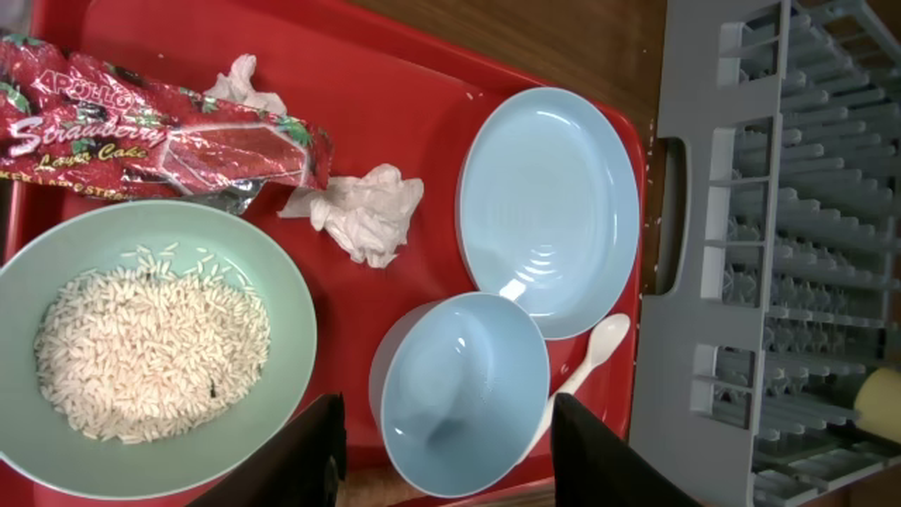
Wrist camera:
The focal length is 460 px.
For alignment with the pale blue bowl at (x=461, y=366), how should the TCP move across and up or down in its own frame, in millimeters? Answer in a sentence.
Aligning the claw with the pale blue bowl at (x=461, y=366) in the end effector's frame takes 7 millimeters to the right and 135 millimeters down.
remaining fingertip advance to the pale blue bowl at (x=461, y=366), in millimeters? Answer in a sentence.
In the pointing direction, the distance still to close between the jaws and the pale blue bowl at (x=461, y=366) is 177 millimeters.
